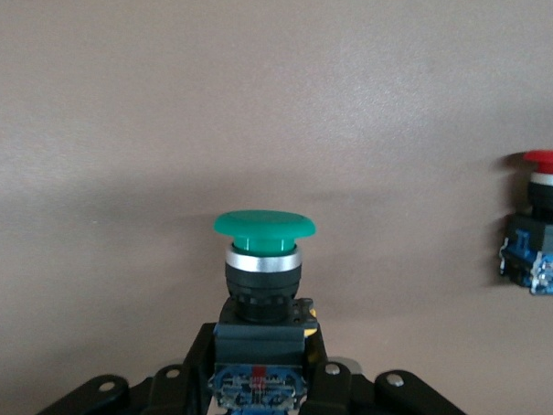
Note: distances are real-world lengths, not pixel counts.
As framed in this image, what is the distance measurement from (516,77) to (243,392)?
8.44 inches

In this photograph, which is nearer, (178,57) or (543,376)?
(178,57)

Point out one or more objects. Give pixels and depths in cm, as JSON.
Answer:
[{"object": "button", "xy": [263, 257], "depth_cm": 12.5}]

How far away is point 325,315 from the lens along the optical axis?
0.21m

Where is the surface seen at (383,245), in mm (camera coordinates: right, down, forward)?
(64, 23, 209)

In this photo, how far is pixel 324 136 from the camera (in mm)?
198

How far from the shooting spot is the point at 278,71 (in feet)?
0.63

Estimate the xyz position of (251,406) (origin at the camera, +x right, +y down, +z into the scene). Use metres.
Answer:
(-0.009, 0.074, 0.130)

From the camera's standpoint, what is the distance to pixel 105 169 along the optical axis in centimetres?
19.8

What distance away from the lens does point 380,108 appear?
0.642 feet

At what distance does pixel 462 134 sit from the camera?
19.9 cm

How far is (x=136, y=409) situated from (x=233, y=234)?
62 mm

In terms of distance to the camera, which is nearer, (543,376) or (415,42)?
(415,42)

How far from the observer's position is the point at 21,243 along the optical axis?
0.666 ft

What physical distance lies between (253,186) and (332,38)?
0.09 metres

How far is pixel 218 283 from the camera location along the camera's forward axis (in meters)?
0.21

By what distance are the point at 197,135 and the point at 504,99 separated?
17.3cm
